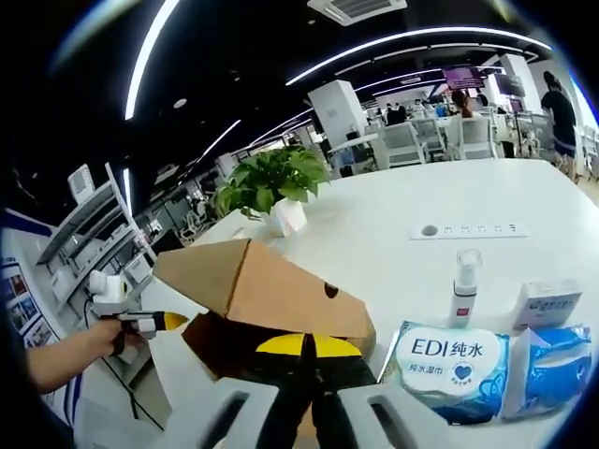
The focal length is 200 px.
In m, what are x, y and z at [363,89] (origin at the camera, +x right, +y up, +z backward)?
(1.781, 4.913, -4.839)

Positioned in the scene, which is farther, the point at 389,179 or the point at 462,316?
the point at 389,179

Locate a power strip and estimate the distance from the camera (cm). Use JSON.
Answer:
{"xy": [468, 229], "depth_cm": 32.5}

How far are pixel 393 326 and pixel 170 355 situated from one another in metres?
0.531

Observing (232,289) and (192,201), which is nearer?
(232,289)

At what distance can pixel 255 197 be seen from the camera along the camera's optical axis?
0.597 metres

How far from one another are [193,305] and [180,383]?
11.94 inches

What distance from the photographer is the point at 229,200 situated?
1.988ft

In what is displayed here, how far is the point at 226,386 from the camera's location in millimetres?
53

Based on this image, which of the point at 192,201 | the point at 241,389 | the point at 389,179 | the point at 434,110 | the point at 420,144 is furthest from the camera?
the point at 192,201

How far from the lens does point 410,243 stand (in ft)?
1.264

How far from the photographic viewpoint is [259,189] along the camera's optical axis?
20.98 inches

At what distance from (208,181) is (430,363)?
688.4 centimetres

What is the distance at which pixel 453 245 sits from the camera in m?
0.315

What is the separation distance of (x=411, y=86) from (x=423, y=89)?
0.420 metres

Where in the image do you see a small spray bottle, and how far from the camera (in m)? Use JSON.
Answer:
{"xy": [462, 290], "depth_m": 0.152}

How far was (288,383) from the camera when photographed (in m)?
0.061

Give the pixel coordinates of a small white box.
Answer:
(550, 304)

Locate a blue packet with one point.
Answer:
[552,365]

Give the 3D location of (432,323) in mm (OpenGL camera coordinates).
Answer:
(174, -116, -220)

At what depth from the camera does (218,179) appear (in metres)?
5.790
